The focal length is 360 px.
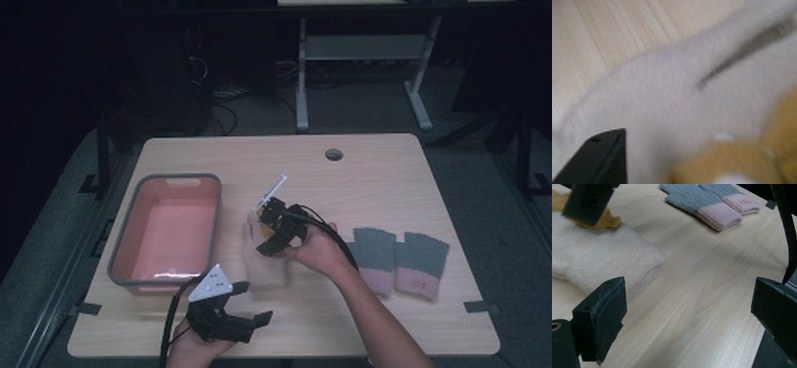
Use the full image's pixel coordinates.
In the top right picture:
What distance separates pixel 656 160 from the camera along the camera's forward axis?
123 mm

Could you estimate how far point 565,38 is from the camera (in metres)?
0.181

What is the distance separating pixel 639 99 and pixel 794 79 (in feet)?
0.199

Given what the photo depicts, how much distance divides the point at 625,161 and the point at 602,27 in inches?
3.97

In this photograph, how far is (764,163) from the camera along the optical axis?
11.3 centimetres

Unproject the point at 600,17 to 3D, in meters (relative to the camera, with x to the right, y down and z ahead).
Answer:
(-0.036, -0.036, 0.183)

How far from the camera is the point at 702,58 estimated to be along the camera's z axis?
0.145 meters

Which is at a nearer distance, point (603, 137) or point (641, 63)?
point (603, 137)

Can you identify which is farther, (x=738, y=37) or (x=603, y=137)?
(x=738, y=37)

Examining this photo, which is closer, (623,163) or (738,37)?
(623,163)

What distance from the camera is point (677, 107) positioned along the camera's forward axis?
13.6cm

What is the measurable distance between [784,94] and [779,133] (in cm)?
2.0

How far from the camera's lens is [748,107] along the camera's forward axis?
13.7 centimetres

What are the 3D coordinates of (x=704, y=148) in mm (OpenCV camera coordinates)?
(11, 21, 130)

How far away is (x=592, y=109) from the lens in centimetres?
14.6

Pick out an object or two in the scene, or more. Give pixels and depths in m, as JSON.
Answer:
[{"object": "cream knit glove", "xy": [654, 96], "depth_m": 0.137}]

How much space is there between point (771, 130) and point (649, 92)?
0.048 meters

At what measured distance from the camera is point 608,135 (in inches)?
3.77
